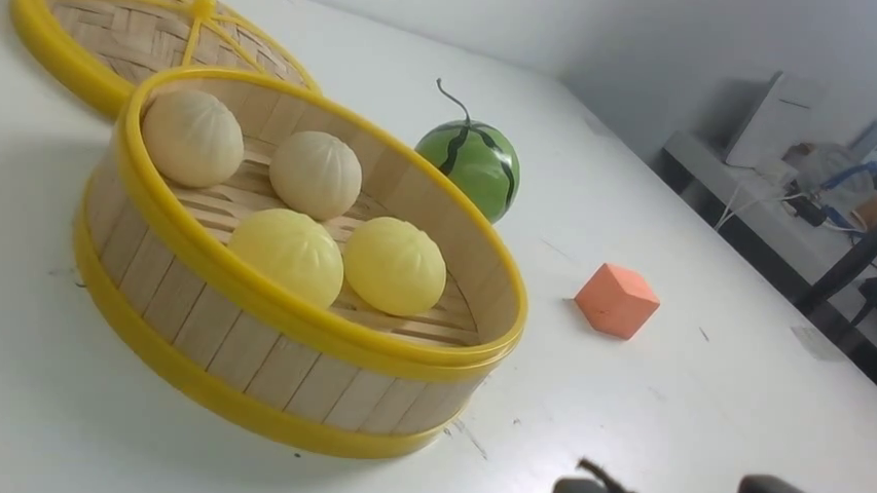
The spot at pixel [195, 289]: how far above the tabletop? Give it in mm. about 44 mm
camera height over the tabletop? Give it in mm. about 251 mm
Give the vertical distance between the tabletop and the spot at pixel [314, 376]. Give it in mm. about 39 mm
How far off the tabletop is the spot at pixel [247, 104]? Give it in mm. about 51 mm
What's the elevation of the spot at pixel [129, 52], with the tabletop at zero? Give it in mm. about 23 mm
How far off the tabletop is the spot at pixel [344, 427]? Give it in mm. about 17 mm
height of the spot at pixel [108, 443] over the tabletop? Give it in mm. about 0 mm
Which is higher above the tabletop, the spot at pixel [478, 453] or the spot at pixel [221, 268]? the spot at pixel [221, 268]
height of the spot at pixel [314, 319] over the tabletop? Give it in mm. about 62 mm
